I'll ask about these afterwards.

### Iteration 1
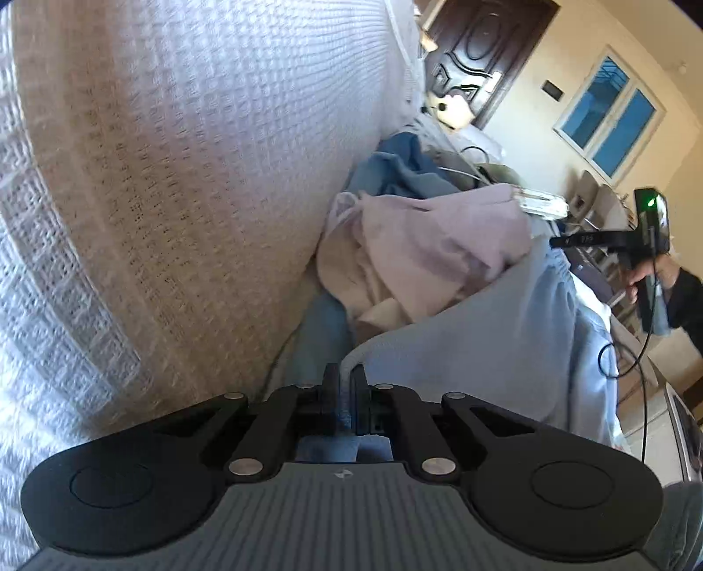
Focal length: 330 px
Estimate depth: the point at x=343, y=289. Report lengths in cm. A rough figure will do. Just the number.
25

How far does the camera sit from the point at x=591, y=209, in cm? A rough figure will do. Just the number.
227

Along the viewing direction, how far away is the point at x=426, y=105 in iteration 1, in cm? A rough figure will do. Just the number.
141

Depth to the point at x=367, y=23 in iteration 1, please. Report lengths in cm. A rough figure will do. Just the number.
29


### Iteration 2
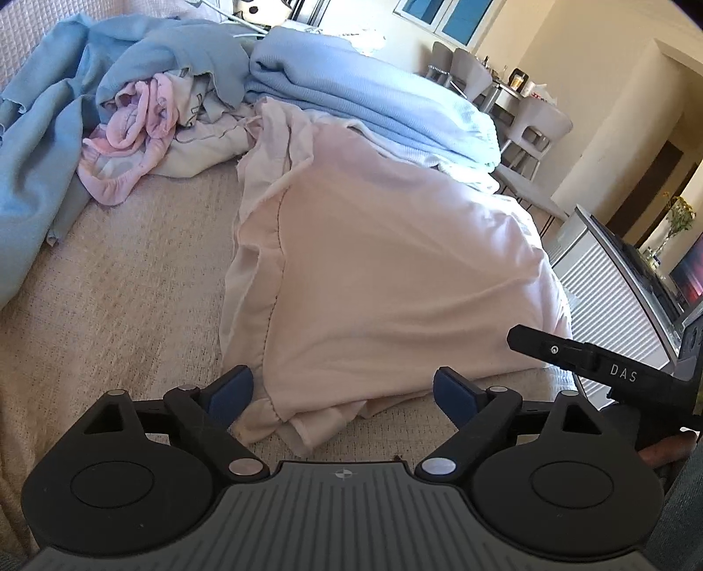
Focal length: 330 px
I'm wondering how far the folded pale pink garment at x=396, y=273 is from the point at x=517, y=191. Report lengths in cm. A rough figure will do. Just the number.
115

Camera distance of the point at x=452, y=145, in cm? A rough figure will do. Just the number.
34

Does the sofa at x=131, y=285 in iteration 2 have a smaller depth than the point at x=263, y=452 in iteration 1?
No.

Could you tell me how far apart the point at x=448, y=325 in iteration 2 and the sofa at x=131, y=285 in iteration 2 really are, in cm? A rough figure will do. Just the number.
19

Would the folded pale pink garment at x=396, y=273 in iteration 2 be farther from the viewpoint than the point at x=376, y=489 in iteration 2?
Yes.

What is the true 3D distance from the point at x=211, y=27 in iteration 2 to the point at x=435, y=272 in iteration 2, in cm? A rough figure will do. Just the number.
29

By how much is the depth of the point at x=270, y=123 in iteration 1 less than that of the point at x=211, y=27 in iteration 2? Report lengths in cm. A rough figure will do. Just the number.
4

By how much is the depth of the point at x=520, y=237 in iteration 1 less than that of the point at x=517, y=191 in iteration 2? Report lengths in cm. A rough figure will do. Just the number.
83

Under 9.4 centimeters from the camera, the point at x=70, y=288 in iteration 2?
No.

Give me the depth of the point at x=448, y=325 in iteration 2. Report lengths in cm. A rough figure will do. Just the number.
20

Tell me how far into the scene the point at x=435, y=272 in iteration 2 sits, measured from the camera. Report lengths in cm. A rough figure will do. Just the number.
23

